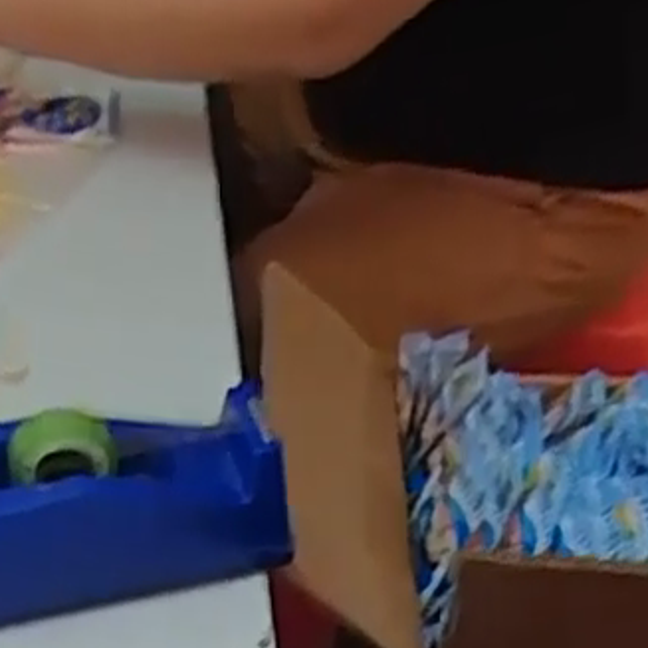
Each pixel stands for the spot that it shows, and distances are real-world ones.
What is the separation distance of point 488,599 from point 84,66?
0.434 metres

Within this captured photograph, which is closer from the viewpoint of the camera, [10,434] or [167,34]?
[10,434]

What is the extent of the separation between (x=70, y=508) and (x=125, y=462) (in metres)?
0.032

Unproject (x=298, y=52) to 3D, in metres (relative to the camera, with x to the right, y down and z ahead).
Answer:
(-0.015, -0.150, 0.713)

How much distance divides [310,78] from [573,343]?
0.346m

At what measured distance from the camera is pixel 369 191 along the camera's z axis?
972 mm

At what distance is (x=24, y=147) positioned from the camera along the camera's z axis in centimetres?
79.3

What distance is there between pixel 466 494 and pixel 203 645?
19.7cm

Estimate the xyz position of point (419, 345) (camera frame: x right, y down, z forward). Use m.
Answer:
(0.058, 0.014, 0.784)

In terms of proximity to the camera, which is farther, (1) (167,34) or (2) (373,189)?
(2) (373,189)

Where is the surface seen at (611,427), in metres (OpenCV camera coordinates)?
(0.170, 0.062, 0.767)

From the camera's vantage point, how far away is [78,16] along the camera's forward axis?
29.50 inches

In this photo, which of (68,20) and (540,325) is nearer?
(68,20)

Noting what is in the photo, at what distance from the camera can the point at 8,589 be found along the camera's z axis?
49.5 centimetres

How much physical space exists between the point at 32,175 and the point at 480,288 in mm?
326

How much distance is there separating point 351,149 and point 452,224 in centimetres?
9.5

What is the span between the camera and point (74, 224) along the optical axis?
2.483 feet

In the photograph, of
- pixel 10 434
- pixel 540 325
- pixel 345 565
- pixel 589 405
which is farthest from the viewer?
pixel 540 325

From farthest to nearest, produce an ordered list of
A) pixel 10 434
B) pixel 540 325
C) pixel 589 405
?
pixel 540 325 → pixel 589 405 → pixel 10 434

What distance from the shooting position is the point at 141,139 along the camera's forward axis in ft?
2.752

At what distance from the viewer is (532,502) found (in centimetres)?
65.3

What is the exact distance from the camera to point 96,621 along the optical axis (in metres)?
0.522

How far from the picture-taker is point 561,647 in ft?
1.885
